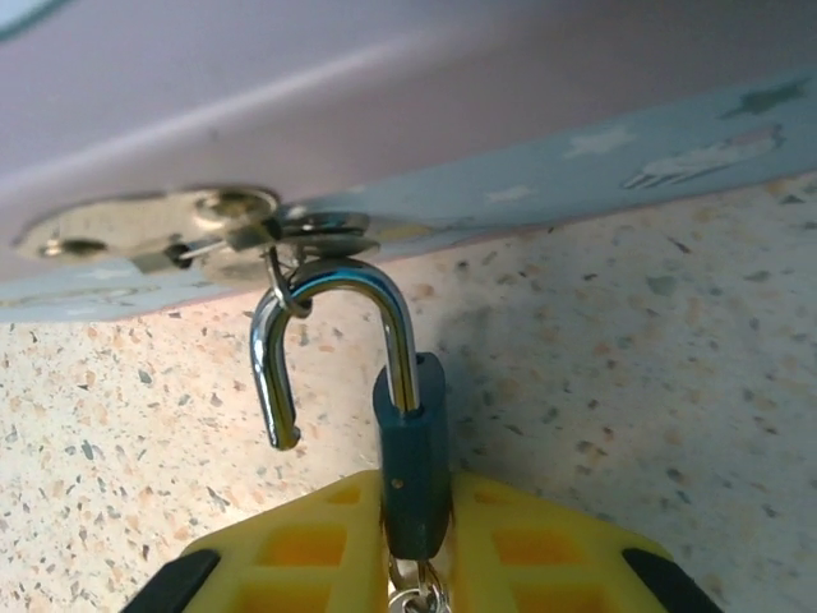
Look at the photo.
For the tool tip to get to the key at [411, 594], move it zero centimetres to the left, two centimetres down and one centimetre back.
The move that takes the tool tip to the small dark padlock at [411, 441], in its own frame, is zero centimetres to the left, two centimetres up and one centimetre back.
